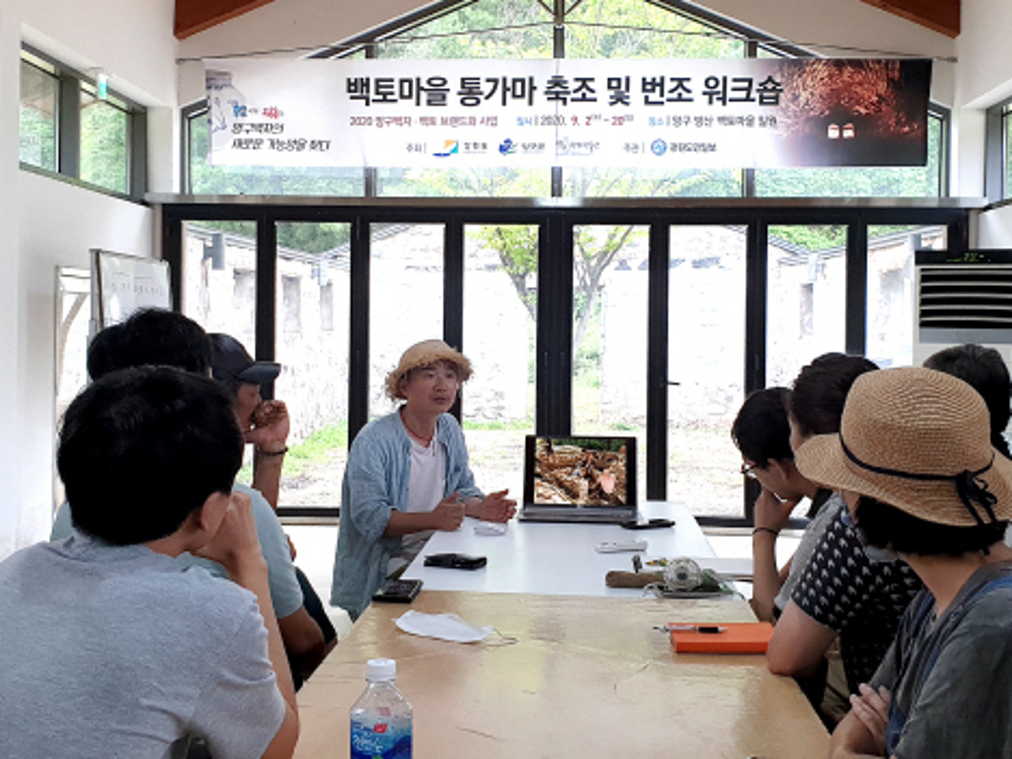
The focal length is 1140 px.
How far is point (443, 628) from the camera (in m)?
2.418
